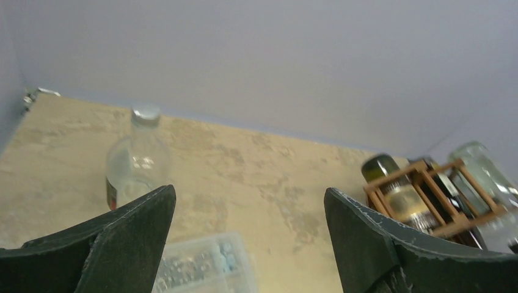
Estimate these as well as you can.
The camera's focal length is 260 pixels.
side offset from the fingertips to the bottle @ (x=137, y=158)	Left by 6.6 inches
the bottle @ (x=137, y=158) approach-axis distance ahead of gripper	6.1 inches
